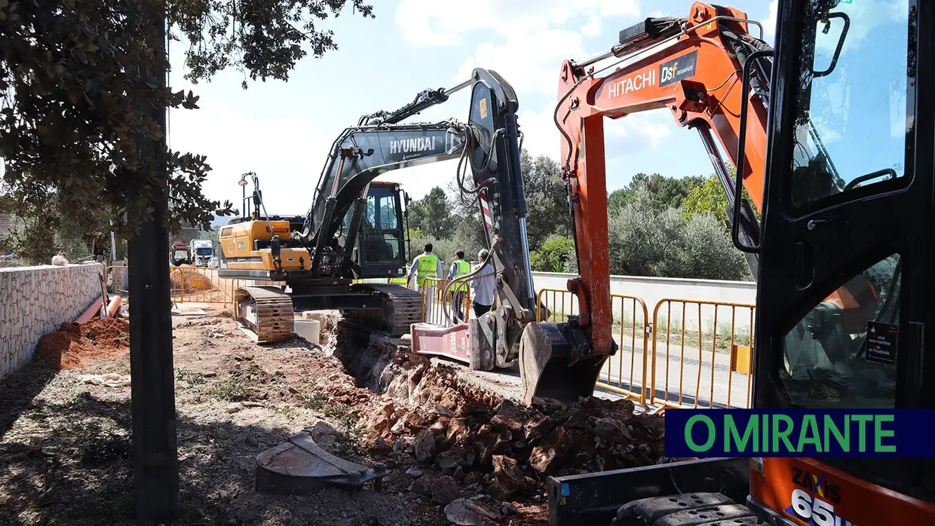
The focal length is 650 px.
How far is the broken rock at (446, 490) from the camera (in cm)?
506.4
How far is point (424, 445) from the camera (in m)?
5.871
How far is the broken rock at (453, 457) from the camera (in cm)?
560.2
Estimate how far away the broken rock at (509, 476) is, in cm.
515.6
